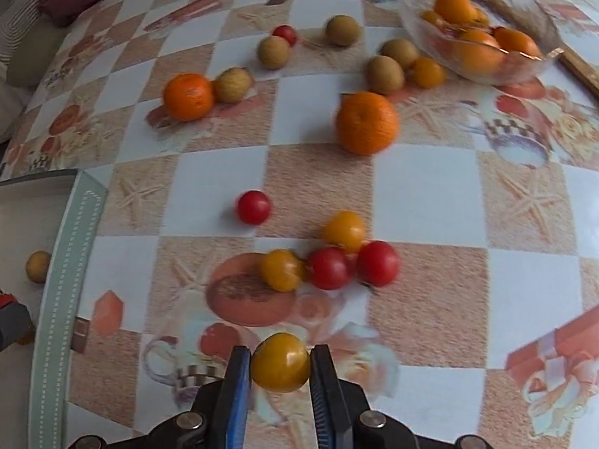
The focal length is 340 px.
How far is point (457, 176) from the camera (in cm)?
16.8
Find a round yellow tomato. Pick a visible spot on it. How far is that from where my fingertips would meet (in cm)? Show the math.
Where the fingertips would meet: pixel (281, 365), depth ≈ 12.9 cm
Round yellow tomato: pixel (280, 362), depth ≈ 11.1 cm
Ahead = object depth - fingertip depth = 11.1 - 12.9 = -1.8 cm
Right of the fingertips ≈ -0.1 cm
Down from the fingertips ≈ -0.6 cm
Distance = sqrt(ahead^2 + right^2 + down^2) = sqrt((-1.8)^2 + (-0.1)^2 + (-0.6)^2) = 1.9 cm
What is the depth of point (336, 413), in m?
0.081
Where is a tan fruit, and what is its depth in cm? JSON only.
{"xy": [233, 85], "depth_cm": 20.2}
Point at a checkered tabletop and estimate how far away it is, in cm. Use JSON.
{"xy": [429, 206], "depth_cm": 16.9}
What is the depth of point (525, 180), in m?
0.156
